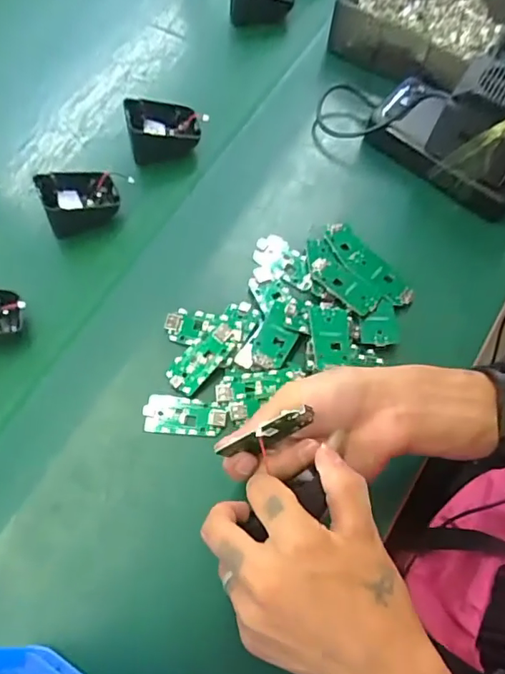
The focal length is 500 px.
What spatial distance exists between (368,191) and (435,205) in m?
0.06

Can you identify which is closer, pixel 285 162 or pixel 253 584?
pixel 253 584

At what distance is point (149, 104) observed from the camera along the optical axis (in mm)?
533

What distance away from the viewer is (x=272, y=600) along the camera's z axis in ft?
0.72

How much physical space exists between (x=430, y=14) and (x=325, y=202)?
23.0 centimetres

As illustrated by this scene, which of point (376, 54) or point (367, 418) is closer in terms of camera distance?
point (367, 418)

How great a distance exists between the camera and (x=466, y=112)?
0.49 metres

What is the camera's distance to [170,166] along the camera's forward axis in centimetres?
54.1

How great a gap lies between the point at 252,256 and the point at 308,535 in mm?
302

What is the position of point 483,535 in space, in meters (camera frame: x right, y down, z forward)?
(0.206, 0.183, 0.425)

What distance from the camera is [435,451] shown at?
328 millimetres

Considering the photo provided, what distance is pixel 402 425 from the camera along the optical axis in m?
0.32

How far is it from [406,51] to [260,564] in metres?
0.55

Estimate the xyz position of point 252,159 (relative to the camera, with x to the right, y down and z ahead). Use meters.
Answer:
(-0.005, -0.149, 0.535)

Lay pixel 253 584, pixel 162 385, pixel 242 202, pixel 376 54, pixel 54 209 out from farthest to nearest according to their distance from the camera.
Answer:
pixel 376 54 > pixel 242 202 > pixel 54 209 > pixel 162 385 > pixel 253 584

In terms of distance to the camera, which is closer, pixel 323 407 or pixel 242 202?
pixel 323 407

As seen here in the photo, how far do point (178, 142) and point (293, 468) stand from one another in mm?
349

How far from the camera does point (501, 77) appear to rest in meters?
0.49

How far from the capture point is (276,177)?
53.4 cm

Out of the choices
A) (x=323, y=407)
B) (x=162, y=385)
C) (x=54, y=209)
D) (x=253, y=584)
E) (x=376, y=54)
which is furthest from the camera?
(x=376, y=54)

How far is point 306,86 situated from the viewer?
590 millimetres

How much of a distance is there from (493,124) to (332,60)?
20.5cm

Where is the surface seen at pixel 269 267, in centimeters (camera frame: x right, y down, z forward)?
(1.2, -4.8, 47.1)
